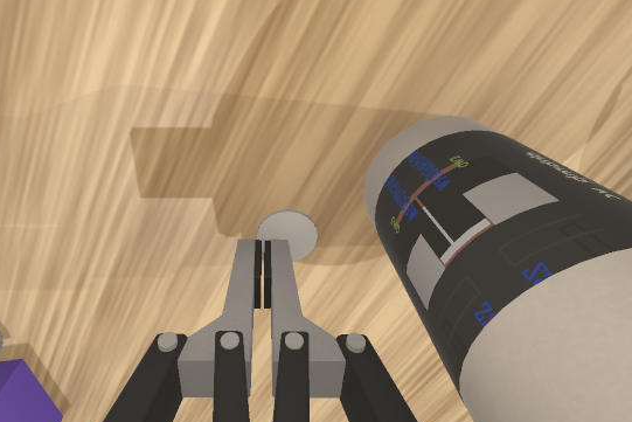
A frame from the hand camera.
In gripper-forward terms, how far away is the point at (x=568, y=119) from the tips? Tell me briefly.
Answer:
Looks like 5 millimeters.
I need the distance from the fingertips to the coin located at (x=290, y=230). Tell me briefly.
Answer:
roughly 14 millimeters
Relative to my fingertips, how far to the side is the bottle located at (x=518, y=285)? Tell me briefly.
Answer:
Best guess: 41 millimeters right.
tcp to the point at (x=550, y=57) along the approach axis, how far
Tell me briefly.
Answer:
The point at (x=550, y=57): 5 millimeters.
